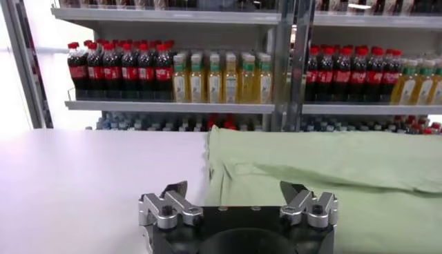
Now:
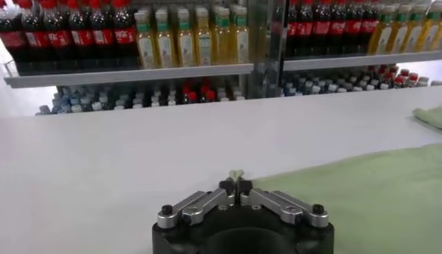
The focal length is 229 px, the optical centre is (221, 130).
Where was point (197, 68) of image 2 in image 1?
[222, 105]
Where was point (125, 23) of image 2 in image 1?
[165, 63]
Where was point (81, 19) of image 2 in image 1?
[131, 59]
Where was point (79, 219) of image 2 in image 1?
[101, 200]
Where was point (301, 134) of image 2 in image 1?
[294, 162]
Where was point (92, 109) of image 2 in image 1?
hidden
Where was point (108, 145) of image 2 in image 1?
[133, 154]
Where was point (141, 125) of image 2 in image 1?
[162, 142]
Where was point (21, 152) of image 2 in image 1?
[69, 151]
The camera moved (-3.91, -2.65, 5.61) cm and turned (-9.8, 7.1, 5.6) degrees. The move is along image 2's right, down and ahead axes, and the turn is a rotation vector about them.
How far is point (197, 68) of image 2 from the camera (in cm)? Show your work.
In image 1: (222, 105)
Lens distortion: small
Without the rotation = (222, 105) rotated by (9.8, -7.1, -5.6) degrees = (188, 65)
Disparity in x = 188 - 197 = -9 px, too small to triangulate
Depth ~ 87.5 cm
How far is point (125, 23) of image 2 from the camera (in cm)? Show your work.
In image 1: (165, 63)
Lens distortion: small
Without the rotation = (165, 63) rotated by (9.8, -7.1, -5.6) degrees = (120, 22)
Disparity in x = 120 - 125 = -5 px, too small to triangulate
Depth ~ 78.8 cm
